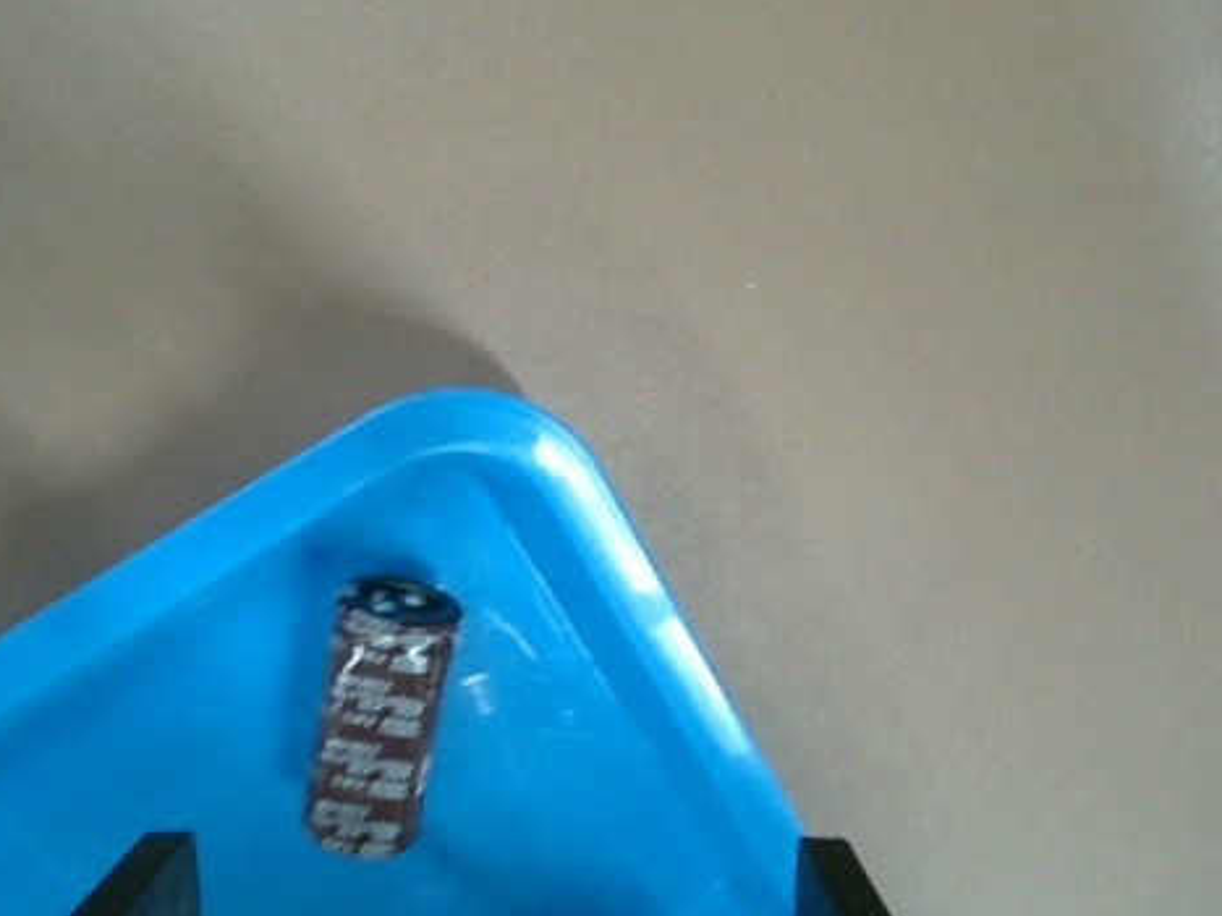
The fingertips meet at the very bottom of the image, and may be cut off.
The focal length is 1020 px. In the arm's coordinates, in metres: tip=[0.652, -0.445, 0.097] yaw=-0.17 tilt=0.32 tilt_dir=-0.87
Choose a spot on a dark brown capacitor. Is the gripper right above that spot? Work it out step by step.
Dark brown capacitor: pixel (378, 721)
Spot straight below the gripper: (438, 699)
Gap right in the picture ≈ -0.014 m
Gap up in the picture ≈ -0.003 m
Picture right, in the arm's axes = (cos(yaw), sin(yaw)) = (cos(-0.17), sin(-0.17)) = (0.986, -0.169)
Picture up, in the arm's axes = (-sin(yaw), cos(yaw)) = (0.169, 0.986)
Move = gap right × picture right + gap up × picture up = -0.014 × (0.986, -0.169) + (-0.003) × (0.169, 0.986) = (-0.014, -0.001) m
Goal = tip + move = (0.652, -0.445) + (-0.014, -0.001) = (0.638, -0.446) m
Length of the move = √((-0.014)² + (-0.001)²) = 0.014 m
Lined up (within 0.02 m)? 0.014 < 0.02, so yes
